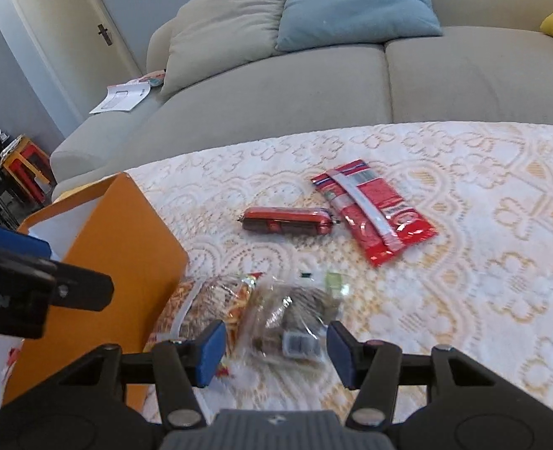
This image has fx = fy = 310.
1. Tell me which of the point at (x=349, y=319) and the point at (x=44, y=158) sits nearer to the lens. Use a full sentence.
Out of the point at (x=349, y=319) and the point at (x=44, y=158), closest to the camera is the point at (x=349, y=319).
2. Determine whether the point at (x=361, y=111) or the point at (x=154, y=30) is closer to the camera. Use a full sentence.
In the comparison between the point at (x=361, y=111) and the point at (x=154, y=30), the closer to the camera is the point at (x=361, y=111).
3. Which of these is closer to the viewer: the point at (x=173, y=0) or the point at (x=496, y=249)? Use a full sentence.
Out of the point at (x=173, y=0) and the point at (x=496, y=249), closest to the camera is the point at (x=496, y=249).
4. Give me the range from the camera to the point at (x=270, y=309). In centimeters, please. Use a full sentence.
Along the camera's viewing axis, the point at (x=270, y=309) is 20.8 cm out.
